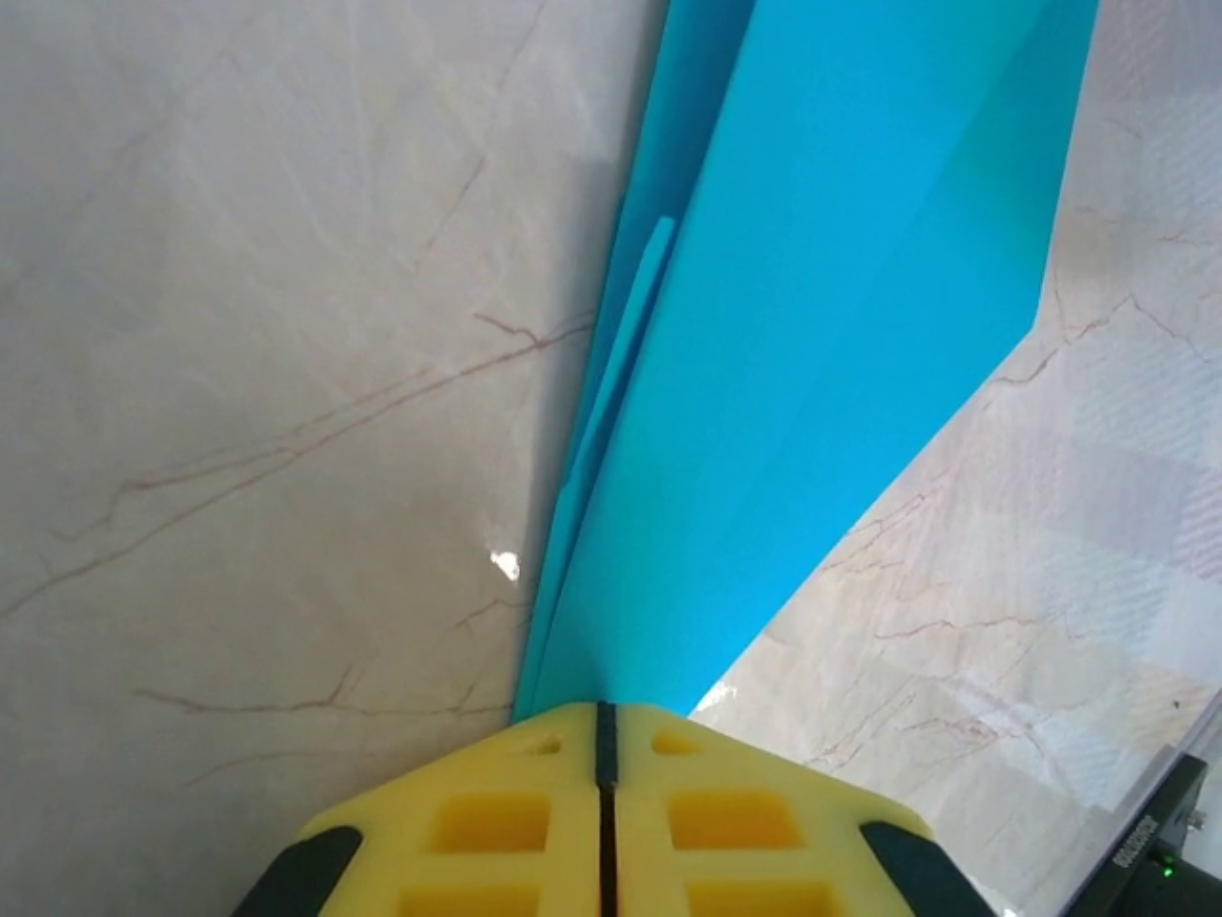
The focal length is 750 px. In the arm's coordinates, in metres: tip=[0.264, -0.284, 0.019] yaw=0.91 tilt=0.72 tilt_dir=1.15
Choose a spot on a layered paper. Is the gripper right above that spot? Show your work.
Layered paper: at (821, 344)
Spot straight below the gripper: (592, 734)
Error right in the image ≈ 0.039 m
Error up in the image ≈ 0.046 m
Image right, in the arm's axes = (cos(yaw), sin(yaw)) = (cos(0.91), sin(0.91)) = (0.614, 0.790)
Image up, in the arm's axes = (-sin(yaw), cos(yaw)) = (-0.790, 0.614)
Move = error right × image right + error up × image up = 0.039 × (0.614, 0.790) + 0.046 × (-0.790, 0.614) = (-0.012, 0.059) m
Target = tip + move = (0.264, -0.284) + (-0.012, 0.059) = (0.252, -0.225) m
Length of the move = √((-0.012)² + 0.059²) = 0.060 m
Lined up (within 0.02 m)? 0.060 ≥ 0.02, so no
